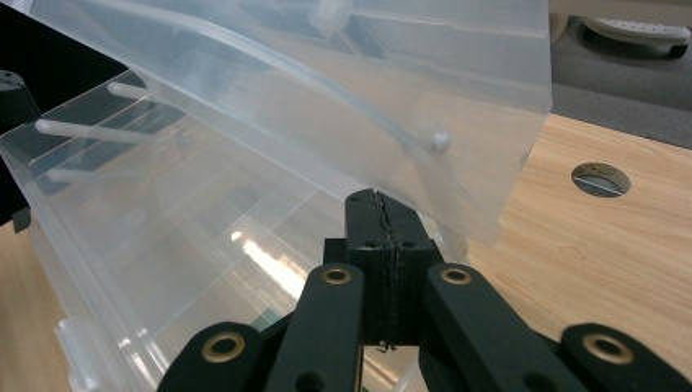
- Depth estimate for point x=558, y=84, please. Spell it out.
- One hundred forty-two centimetres
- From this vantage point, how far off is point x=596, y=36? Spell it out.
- One hundred sixty-one centimetres
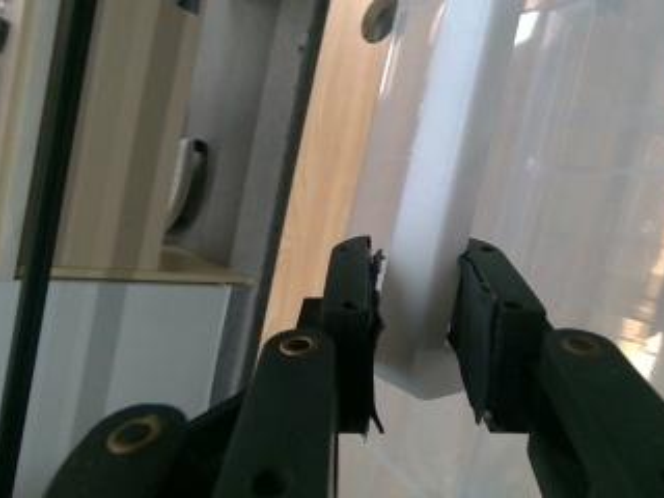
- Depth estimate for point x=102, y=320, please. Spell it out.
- One hundred thirty-one centimetres
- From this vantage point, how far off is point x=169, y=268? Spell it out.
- One hundred forty-nine centimetres
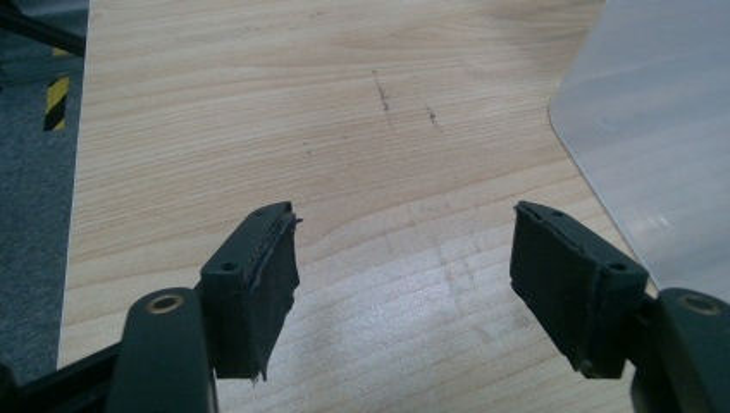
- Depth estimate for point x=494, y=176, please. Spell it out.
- Seventeen centimetres
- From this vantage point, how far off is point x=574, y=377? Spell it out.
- Thirteen centimetres
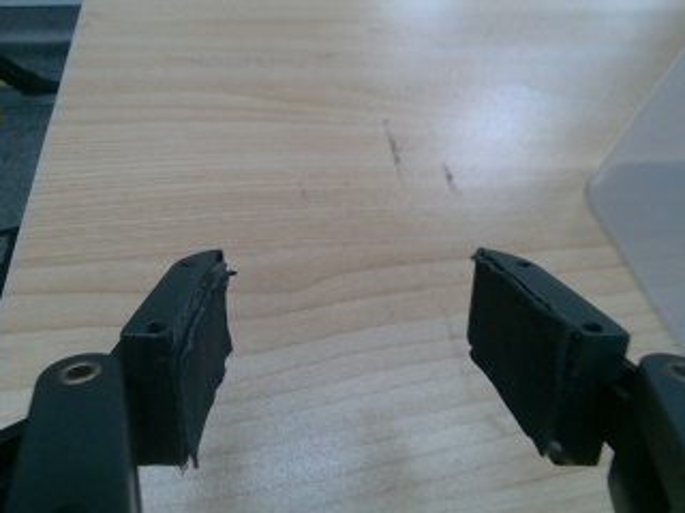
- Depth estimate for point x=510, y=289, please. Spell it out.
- Nine centimetres
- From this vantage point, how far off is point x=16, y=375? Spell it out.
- Thirteen centimetres
